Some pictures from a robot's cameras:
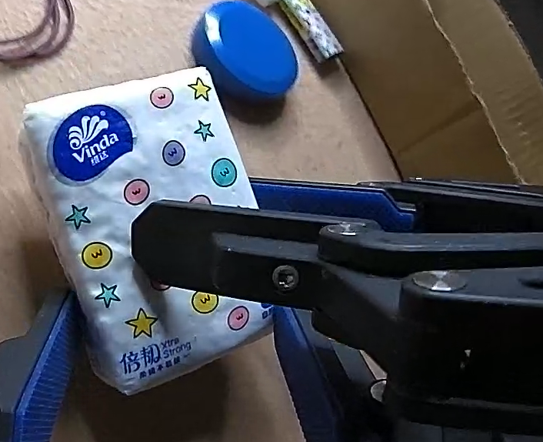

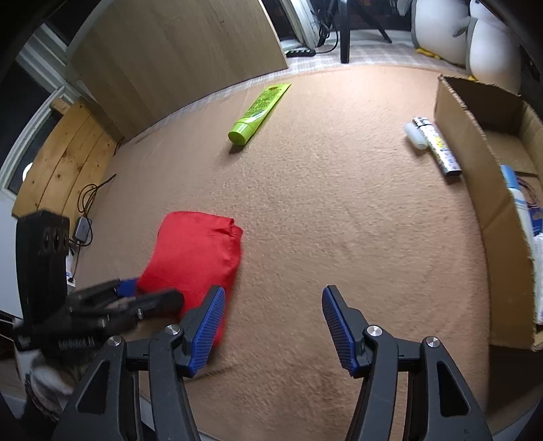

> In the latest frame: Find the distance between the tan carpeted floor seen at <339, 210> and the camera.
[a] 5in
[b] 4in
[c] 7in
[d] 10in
[c] 7in
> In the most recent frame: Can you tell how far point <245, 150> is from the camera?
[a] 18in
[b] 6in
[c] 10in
[c] 10in
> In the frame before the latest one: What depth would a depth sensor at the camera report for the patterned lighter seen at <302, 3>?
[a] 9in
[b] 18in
[a] 9in
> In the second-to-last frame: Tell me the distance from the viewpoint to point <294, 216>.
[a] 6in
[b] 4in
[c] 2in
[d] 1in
[b] 4in
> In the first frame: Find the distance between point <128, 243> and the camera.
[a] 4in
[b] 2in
[a] 4in
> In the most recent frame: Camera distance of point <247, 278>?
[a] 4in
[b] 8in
[b] 8in
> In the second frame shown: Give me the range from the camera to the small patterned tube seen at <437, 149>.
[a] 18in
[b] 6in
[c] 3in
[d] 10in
[b] 6in
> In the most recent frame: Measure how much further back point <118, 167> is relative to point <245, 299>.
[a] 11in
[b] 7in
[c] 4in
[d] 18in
[a] 11in
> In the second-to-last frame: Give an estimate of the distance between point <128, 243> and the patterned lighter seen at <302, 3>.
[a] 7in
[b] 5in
[a] 7in
